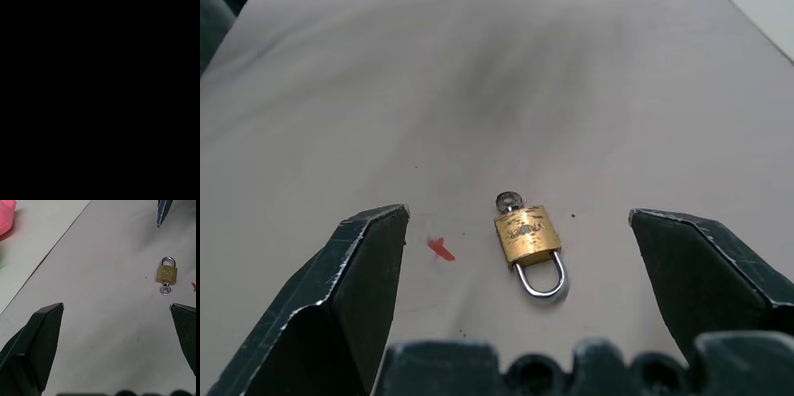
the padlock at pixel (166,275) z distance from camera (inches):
7.7
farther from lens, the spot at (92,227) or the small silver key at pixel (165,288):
spot at (92,227)
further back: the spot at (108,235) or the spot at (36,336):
spot at (108,235)
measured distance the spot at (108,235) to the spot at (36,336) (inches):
8.9
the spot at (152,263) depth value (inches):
8.5
